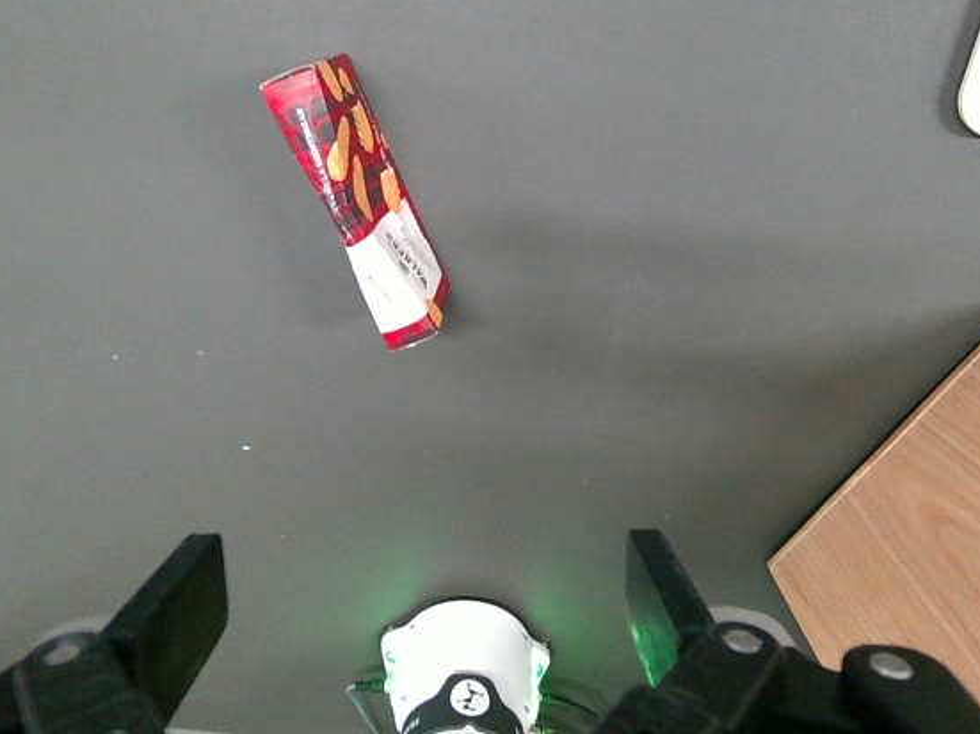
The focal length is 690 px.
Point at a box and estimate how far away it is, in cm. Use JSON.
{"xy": [317, 102], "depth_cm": 46.1}
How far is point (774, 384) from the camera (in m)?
0.65
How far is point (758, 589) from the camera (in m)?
0.74
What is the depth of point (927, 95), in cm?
54.4
